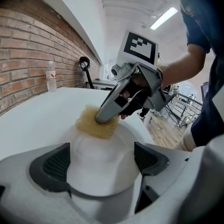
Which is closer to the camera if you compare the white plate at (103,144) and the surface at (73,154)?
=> surface at (73,154)
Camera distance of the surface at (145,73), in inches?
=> 4.2
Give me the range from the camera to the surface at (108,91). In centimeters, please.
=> 57.3
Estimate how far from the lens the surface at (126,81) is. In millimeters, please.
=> 119
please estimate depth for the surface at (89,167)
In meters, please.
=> 0.078
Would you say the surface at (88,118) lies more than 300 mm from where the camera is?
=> No
